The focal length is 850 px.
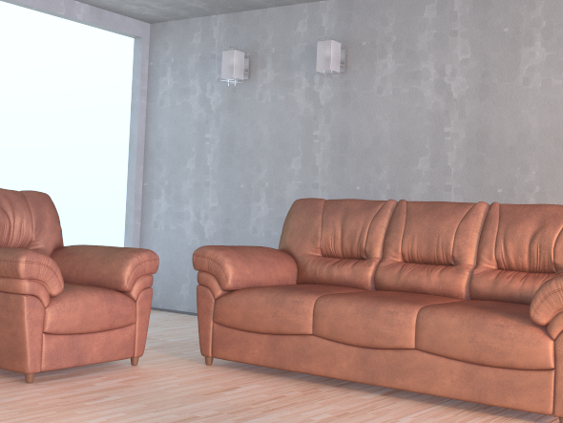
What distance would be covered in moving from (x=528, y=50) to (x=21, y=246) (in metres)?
3.35

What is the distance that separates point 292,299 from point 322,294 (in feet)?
0.50

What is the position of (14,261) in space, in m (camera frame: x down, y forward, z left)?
(0.23, 3.85, 1.22)

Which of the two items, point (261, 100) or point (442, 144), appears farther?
point (261, 100)

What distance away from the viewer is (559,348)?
11.6 feet

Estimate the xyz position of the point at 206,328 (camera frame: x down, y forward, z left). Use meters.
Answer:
(0.64, 4.62, 0.41)

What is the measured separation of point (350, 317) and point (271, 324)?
0.47m

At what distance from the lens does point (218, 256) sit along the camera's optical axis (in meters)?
4.59

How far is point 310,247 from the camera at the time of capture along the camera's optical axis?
5082 mm

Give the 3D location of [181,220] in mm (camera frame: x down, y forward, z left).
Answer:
(72, 7060, 834)

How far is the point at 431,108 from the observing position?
5.81m

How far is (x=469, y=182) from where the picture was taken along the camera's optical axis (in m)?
5.64

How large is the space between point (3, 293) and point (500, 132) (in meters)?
3.28

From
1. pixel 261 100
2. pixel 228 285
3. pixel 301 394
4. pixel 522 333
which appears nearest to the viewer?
pixel 522 333

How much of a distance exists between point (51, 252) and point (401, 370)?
209 cm

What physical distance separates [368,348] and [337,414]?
0.54 m

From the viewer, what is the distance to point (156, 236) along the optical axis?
7212 mm

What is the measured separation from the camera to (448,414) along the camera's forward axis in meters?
3.71

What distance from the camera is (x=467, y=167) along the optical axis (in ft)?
18.5

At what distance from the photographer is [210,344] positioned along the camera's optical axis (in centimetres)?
461

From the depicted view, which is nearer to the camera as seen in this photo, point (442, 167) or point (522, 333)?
point (522, 333)

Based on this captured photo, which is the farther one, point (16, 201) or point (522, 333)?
point (16, 201)

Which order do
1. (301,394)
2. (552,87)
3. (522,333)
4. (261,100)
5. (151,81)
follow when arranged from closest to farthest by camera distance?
(522,333) < (301,394) < (552,87) < (261,100) < (151,81)
